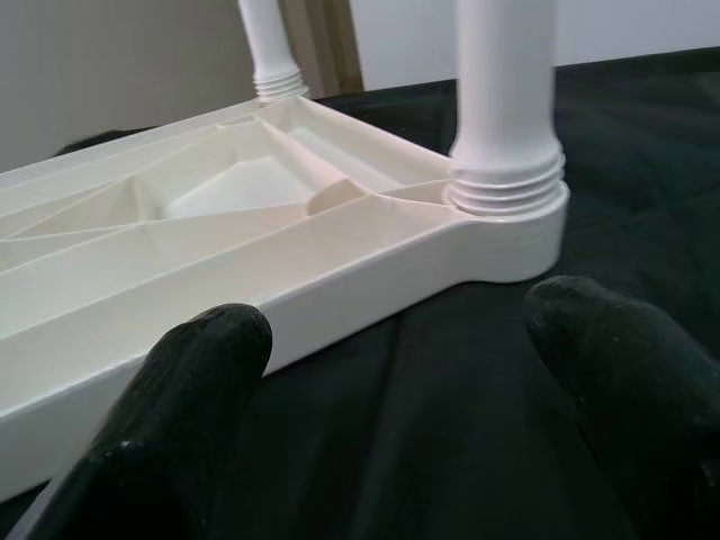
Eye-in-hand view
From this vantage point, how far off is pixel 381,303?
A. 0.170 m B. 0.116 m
A
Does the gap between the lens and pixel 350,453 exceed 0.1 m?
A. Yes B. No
A
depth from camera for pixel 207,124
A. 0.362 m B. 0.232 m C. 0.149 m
A
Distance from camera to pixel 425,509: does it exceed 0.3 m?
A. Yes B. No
B
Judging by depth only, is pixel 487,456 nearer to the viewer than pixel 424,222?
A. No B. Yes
B
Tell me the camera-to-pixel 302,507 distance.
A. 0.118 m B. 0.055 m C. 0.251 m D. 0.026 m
A
